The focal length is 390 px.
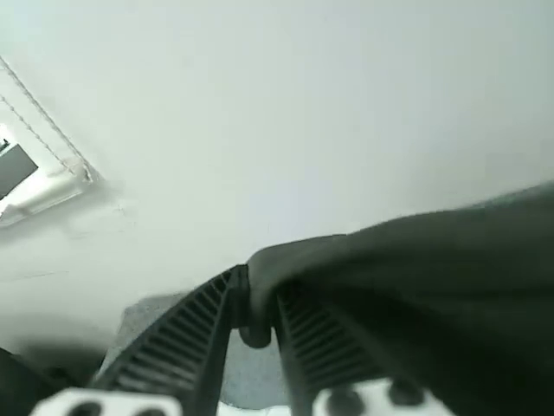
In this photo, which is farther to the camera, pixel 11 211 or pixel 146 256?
pixel 146 256

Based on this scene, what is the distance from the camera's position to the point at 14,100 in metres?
0.46

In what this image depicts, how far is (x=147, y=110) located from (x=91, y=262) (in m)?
0.30

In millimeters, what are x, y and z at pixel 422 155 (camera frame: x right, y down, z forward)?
(189, -68, 502)

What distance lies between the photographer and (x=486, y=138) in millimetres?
487

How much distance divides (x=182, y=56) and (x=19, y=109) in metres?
0.21

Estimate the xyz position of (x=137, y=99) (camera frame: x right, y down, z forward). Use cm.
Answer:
(-16.3, -12.9, 46.2)

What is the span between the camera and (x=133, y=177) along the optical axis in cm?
53.1

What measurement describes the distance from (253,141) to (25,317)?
581 mm

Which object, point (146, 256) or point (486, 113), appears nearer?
point (486, 113)

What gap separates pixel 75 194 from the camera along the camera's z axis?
529mm

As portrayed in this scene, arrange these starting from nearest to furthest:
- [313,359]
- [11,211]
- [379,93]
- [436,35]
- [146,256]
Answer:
[313,359] → [436,35] → [379,93] → [11,211] → [146,256]

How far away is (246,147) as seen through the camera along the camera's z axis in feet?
1.64

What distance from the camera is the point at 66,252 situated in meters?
0.62

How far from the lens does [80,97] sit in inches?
18.18

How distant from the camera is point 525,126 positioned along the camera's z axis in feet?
1.57

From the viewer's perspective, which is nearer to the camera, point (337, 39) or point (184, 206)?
point (337, 39)

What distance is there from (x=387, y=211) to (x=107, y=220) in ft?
1.34

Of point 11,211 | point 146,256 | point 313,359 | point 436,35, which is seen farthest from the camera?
point 146,256

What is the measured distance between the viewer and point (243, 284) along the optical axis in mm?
125

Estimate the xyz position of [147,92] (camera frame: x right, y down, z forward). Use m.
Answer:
(-0.149, -0.135, 0.457)

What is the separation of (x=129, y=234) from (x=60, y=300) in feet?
0.75

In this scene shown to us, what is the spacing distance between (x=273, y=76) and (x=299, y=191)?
0.16 metres
